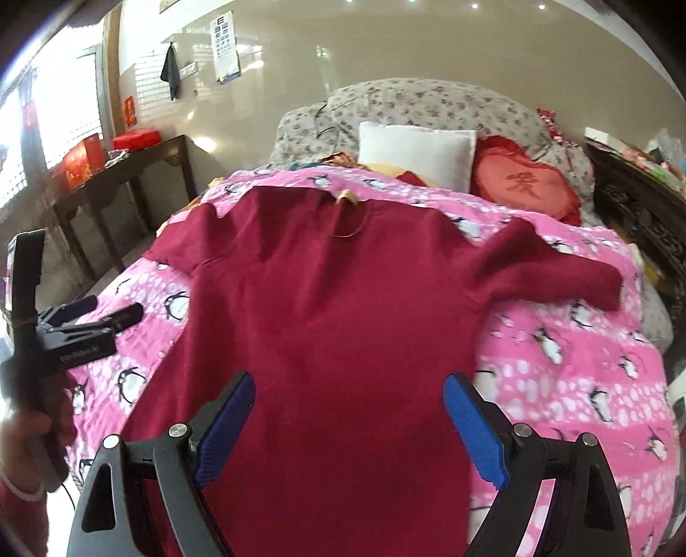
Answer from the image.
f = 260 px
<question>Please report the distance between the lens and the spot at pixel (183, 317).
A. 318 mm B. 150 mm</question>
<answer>A. 318 mm</answer>
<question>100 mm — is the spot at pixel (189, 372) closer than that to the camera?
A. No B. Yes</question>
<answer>A. No</answer>
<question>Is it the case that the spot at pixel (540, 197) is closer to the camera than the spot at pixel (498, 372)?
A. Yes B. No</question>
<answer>B. No</answer>
